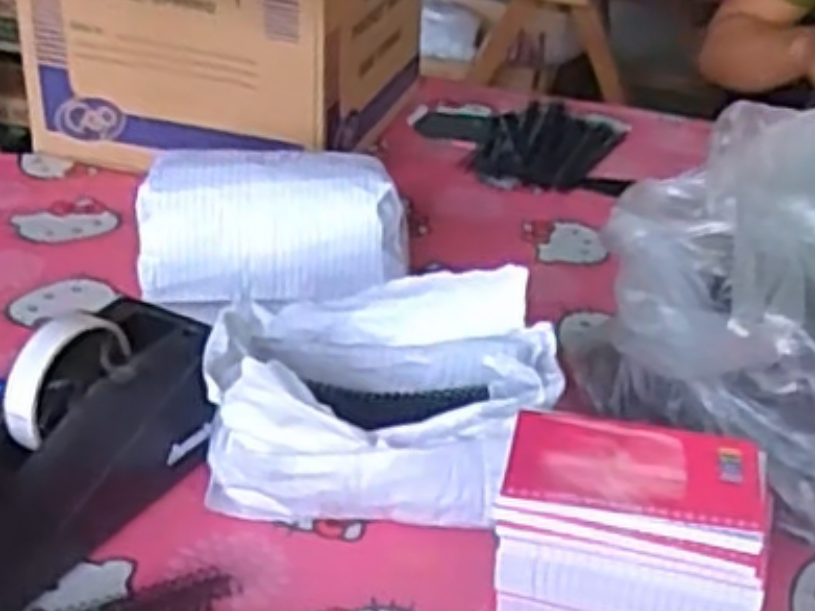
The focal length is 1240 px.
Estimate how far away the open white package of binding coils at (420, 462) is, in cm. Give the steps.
Edges: (208, 392), (564, 392)
Real size ≈ 21.2 cm
Apparent size = 564 - 208 = 356 px
Depth = focal length × real size / apparent size = 1240 × 21.2 / 356 = 73.8 cm
